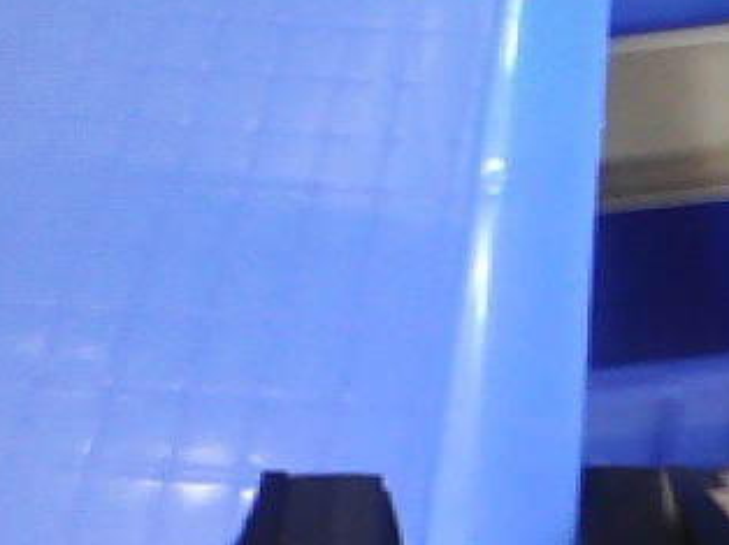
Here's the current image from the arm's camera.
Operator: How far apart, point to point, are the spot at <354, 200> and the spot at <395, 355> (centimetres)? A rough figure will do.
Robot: 5 centimetres.
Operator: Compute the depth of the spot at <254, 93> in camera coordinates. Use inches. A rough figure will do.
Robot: 13 inches.
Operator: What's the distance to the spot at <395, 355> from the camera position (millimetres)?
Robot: 305 millimetres.
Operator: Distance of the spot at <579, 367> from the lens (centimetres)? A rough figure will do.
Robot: 13 centimetres.
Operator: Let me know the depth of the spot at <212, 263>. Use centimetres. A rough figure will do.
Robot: 31 centimetres.
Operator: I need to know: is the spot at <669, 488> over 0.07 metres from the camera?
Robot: Yes.
